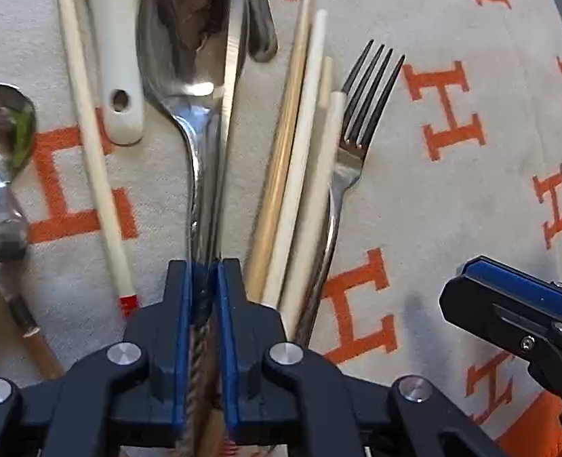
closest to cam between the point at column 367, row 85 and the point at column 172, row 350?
the point at column 172, row 350
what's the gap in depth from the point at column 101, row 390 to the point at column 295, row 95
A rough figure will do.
about 8 cm
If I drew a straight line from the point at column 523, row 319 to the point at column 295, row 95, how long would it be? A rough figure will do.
about 12 cm
